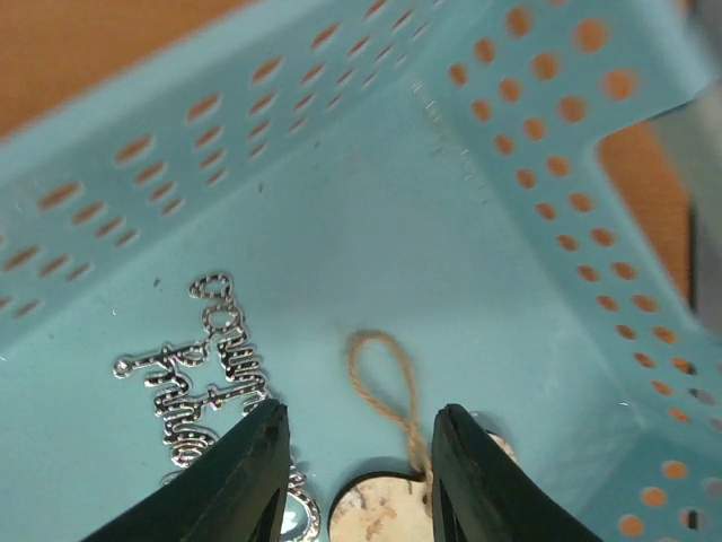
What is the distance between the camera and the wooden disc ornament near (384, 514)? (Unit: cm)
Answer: 15.8 cm.
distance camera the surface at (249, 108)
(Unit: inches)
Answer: 3.9 in.
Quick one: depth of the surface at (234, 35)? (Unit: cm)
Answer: 7.4 cm.
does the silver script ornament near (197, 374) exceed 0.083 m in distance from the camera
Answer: Yes.
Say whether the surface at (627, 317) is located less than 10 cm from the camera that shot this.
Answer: No.
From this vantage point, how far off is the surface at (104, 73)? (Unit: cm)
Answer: 14.1 cm.
